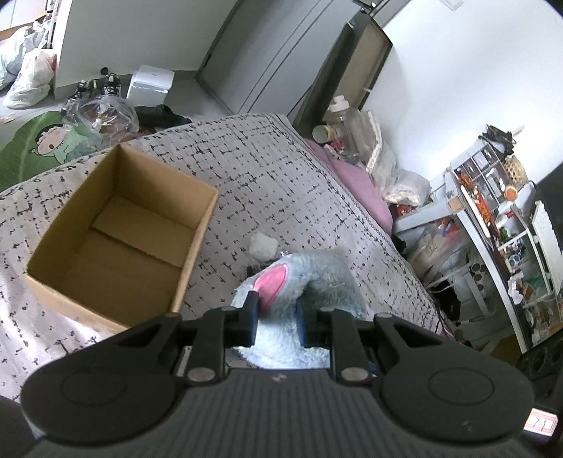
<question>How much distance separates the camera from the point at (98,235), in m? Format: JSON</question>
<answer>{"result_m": 0.279}</answer>
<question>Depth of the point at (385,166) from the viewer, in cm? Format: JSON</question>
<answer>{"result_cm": 79.2}</answer>
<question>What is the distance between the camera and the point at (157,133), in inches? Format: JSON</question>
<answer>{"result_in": 16.4}</answer>
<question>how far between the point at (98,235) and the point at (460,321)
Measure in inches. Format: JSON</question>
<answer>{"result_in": 52.2}</answer>
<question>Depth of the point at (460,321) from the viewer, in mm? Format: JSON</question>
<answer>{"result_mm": 950}</answer>
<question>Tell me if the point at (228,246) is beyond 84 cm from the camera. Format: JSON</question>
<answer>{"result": false}</answer>
